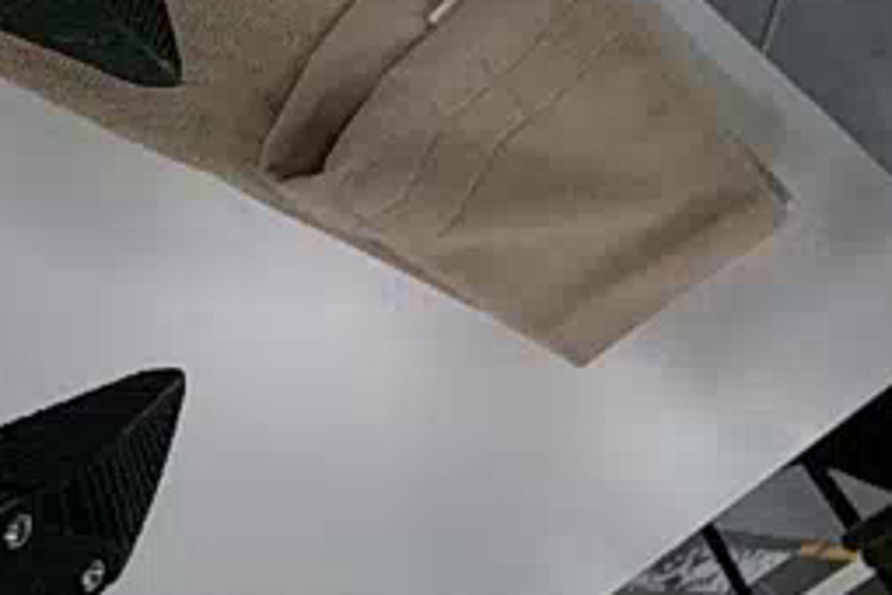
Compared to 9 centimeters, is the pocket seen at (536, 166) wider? yes
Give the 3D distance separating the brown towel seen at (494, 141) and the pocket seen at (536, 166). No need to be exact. Just about 3 centimeters.
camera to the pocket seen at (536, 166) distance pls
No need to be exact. I'd estimate 40 centimeters.
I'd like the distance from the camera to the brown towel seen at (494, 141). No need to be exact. Roughly 38 centimeters from the viewpoint.
